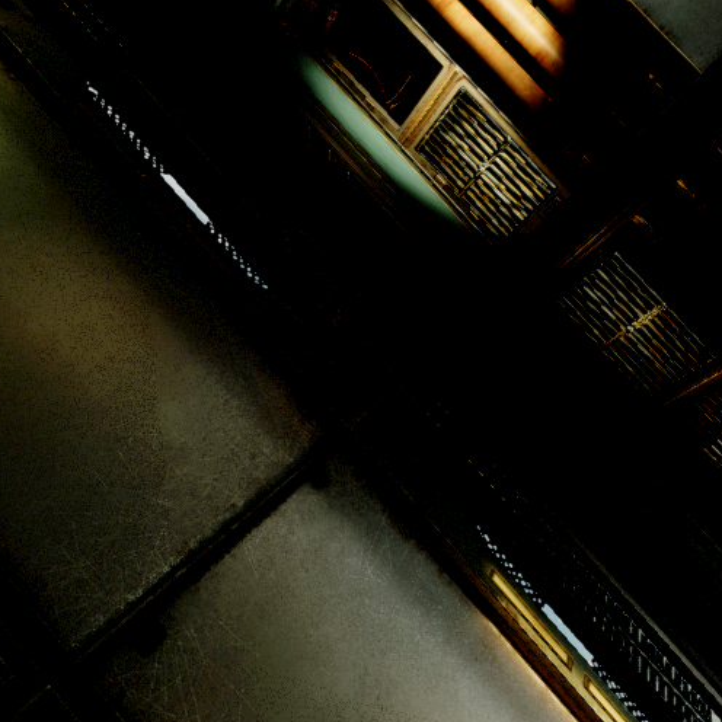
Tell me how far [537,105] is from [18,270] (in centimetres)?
406

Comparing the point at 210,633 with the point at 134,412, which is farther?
the point at 134,412

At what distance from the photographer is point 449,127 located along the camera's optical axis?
174 inches

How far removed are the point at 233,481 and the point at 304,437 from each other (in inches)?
18.1

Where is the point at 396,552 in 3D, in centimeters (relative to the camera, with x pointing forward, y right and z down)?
(228, 18, 94)

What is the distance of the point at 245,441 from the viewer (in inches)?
85.7

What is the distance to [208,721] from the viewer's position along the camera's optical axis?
1.50m

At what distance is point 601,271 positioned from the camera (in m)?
4.15

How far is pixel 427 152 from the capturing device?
15.5ft

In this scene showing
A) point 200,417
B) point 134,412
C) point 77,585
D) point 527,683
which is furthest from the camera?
point 527,683

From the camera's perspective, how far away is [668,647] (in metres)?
3.06

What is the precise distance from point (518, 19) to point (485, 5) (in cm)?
35

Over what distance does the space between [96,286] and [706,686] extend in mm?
4573

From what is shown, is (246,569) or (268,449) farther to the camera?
(268,449)

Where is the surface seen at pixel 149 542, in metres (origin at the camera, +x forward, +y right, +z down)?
(1.71, -0.74, 0.64)

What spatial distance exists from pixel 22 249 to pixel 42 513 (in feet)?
3.89

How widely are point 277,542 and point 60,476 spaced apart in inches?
32.4

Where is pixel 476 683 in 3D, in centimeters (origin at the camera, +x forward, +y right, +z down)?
(210, 54, 148)

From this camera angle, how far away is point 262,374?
2.48m

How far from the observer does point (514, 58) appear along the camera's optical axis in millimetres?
4103

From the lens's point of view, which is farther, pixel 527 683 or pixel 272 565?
pixel 527 683

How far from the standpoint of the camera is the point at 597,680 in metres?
2.48

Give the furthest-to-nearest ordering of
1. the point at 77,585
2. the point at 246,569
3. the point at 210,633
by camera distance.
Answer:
the point at 246,569 > the point at 210,633 > the point at 77,585
